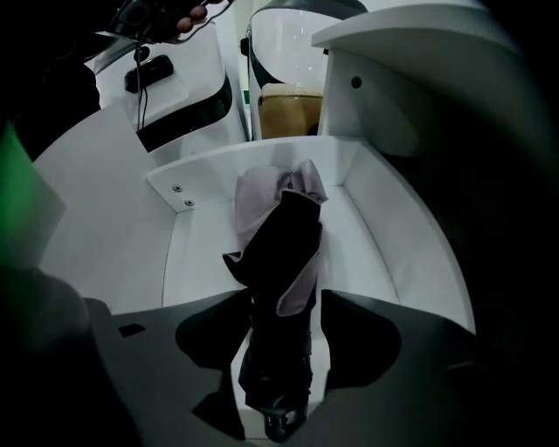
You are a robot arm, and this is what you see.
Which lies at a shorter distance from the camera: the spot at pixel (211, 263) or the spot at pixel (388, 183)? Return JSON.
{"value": "spot at pixel (388, 183)"}
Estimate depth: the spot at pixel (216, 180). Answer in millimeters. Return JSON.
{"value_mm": 168}
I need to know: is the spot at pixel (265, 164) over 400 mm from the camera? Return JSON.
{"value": false}
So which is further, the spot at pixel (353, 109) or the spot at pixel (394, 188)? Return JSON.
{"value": "spot at pixel (353, 109)"}
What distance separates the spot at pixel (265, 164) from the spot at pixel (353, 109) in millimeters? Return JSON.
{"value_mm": 147}
